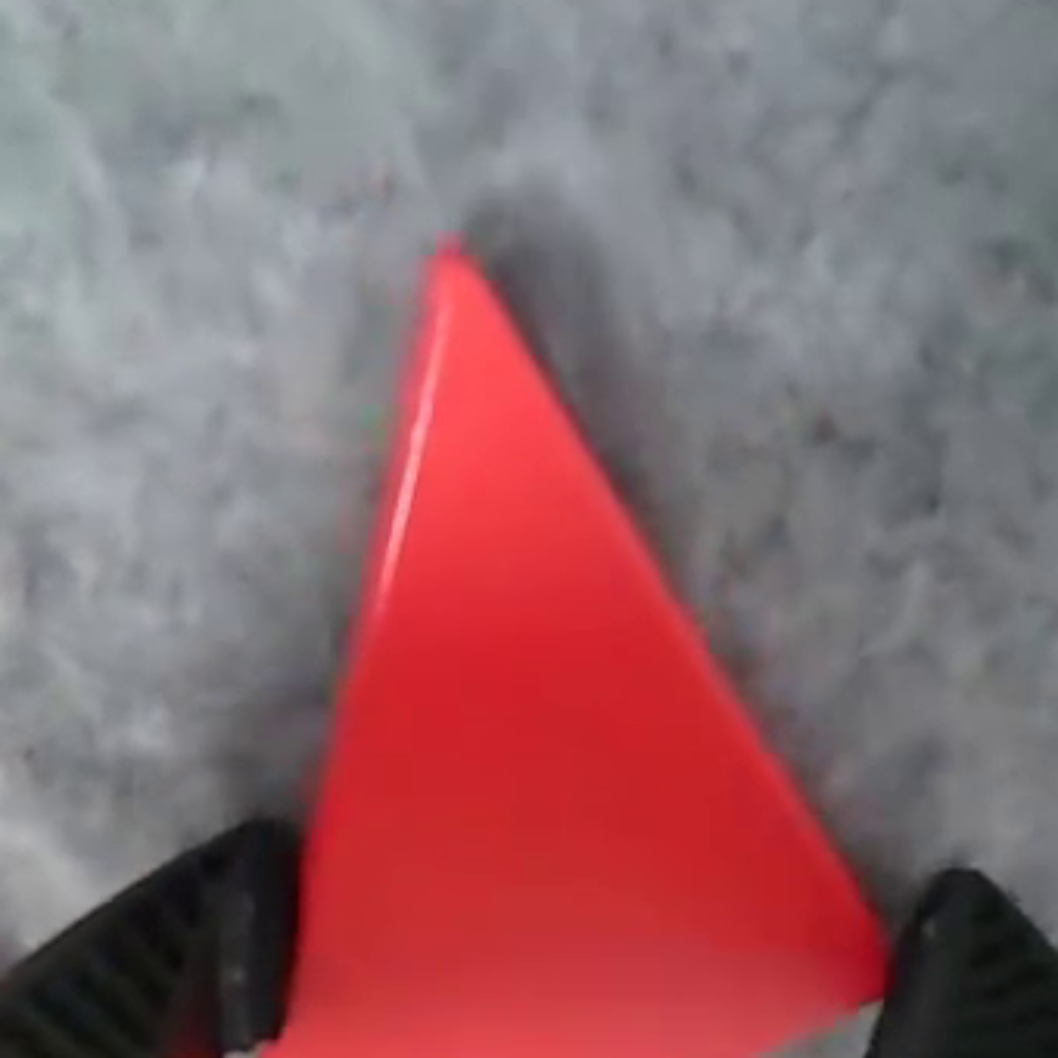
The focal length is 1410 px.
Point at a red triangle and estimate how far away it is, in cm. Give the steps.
Position in the image: (580, 900)
Edge pixels: (324, 778), (859, 894)
Apparent size = √((859 − 324)² + (894 − 778)²) = 547 px
True size ≈ 4.3 cm
Distance from the camera = focal length × true size / apparent size = 1410 × 4.3 / 547 = 11.1 cm
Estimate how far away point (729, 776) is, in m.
0.11
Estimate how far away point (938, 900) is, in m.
0.11
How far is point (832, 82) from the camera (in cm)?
9.4
